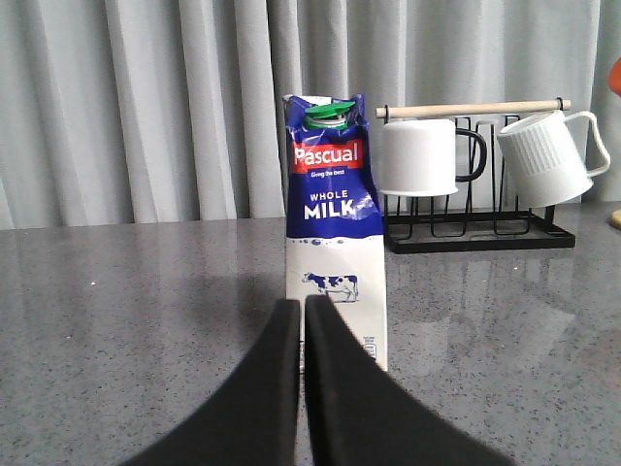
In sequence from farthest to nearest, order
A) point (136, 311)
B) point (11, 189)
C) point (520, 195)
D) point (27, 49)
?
point (11, 189), point (27, 49), point (520, 195), point (136, 311)

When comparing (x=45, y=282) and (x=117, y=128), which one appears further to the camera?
(x=117, y=128)

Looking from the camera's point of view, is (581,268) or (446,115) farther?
(446,115)

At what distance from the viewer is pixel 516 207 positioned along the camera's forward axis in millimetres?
693

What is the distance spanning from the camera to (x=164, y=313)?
0.453m

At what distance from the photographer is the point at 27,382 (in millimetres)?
357

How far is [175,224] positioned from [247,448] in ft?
2.368

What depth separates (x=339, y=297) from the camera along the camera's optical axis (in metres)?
0.328

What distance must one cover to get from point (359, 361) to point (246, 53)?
68.8 centimetres

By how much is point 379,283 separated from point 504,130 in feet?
1.176

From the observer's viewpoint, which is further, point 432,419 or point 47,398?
point 47,398

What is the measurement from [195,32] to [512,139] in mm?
465

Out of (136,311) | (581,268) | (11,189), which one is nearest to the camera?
(136,311)

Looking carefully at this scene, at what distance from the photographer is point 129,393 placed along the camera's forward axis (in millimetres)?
337

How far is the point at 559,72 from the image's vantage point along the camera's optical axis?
732 millimetres

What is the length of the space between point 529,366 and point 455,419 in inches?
3.52

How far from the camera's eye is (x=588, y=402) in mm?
308

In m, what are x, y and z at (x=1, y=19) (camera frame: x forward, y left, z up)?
(0.699, 0.452, 0.280)

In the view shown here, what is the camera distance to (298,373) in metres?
0.094

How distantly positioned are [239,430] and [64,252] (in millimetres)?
663

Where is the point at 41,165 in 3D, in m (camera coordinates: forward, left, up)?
(0.763, 0.429, 0.073)

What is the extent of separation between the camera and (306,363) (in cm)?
10.4

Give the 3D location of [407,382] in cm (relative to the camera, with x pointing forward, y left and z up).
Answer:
(33.4, -6.7, -11.9)
